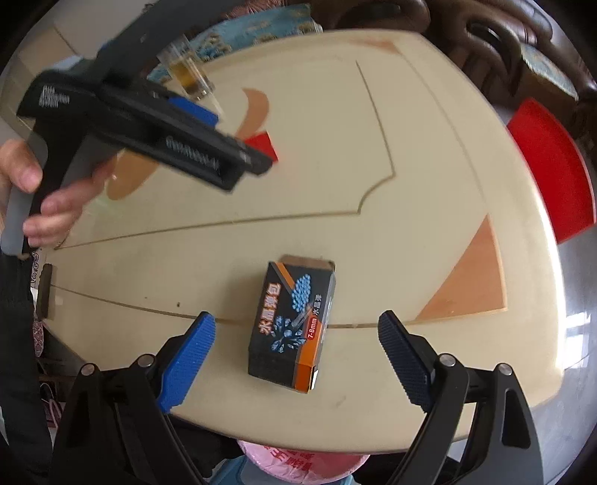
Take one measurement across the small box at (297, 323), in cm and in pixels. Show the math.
True span ≈ 5.2 cm
Endpoints: (255, 314), (326, 329)
Span in the image = √((326 - 255)² + (329 - 314)²) = 73 px
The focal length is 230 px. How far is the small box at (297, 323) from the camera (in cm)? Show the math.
Depth = focal length · true span / span in the image = 230 · 5.2 / 73 = 16.4 cm
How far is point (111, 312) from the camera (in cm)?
23.8
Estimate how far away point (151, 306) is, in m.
0.22
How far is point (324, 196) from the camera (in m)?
0.21
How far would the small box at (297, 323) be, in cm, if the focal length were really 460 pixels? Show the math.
Depth = focal length · true span / span in the image = 460 · 5.2 / 73 = 32.8 cm
